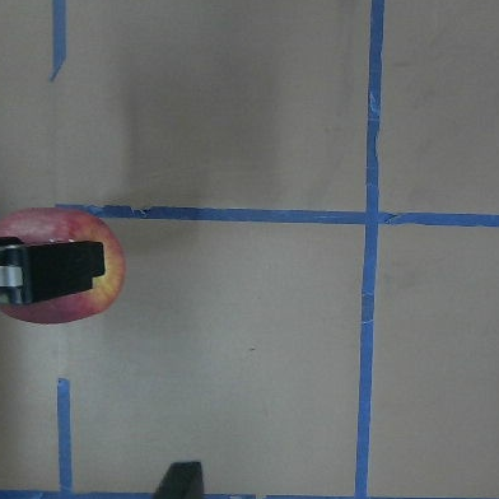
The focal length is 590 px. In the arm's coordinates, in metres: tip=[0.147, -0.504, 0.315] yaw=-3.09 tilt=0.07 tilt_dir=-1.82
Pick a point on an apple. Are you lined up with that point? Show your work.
Apple: at (37, 225)
Spot straight below the gripper: (344, 311)
Error right in the picture ≈ -0.199 m
Error up in the picture ≈ 0.072 m
Picture right, in the arm's axes = (cos(yaw), sin(yaw)) = (cos(-3.09), sin(-3.09)) = (-0.999, -0.052)
Picture up, in the arm's axes = (-sin(yaw), cos(yaw)) = (0.052, -0.999)
Move = error right * picture right + error up * picture up = -0.199 * (-0.999, -0.052) + 0.072 * (0.052, -0.999) = (0.203, -0.062) m
New position = tip + move = (0.147, -0.504) + (0.203, -0.062) = (0.350, -0.566) m
Distance to move = sqrt(0.203^2 + (-0.062)^2) = 0.212 m
Lined up (within 0.02 m)? 0.212 >= 0.02, so no
